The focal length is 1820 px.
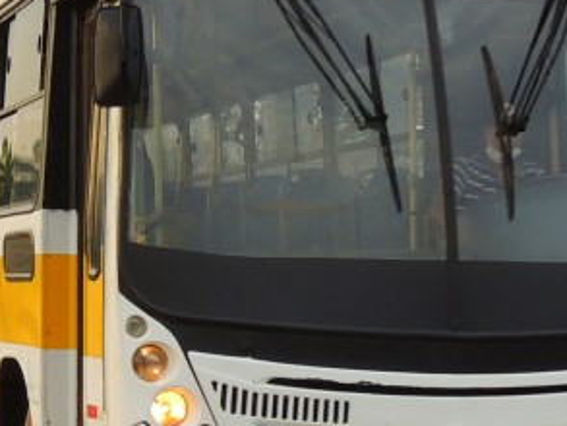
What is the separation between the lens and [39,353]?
8241mm

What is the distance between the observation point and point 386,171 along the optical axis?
23.7 feet

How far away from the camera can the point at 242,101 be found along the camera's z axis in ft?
23.8

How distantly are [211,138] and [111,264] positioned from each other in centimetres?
64

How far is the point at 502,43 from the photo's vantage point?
7.50 m

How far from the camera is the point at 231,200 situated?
7.20m

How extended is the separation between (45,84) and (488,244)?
2513 millimetres

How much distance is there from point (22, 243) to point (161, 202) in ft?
5.93

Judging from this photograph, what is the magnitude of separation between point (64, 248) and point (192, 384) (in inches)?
59.0

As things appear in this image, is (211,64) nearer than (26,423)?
Yes

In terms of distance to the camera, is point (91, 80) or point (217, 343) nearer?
point (217, 343)

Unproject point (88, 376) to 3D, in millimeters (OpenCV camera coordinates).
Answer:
(-824, 690, 7659)

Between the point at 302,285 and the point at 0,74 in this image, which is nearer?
the point at 302,285

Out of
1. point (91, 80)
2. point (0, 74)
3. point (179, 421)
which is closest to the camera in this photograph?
point (179, 421)

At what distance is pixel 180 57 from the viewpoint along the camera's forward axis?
728cm

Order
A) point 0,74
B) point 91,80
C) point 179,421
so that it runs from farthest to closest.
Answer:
point 0,74 > point 91,80 > point 179,421

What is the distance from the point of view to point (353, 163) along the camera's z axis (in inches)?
285

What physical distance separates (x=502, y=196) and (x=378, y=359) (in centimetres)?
87

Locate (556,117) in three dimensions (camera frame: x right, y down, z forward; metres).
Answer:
(1.12, -0.39, 7.53)

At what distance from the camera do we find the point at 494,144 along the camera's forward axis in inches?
288

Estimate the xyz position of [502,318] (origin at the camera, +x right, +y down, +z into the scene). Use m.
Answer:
(0.85, 0.41, 7.13)

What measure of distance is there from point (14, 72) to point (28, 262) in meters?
1.30

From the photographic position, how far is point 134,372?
7018 mm
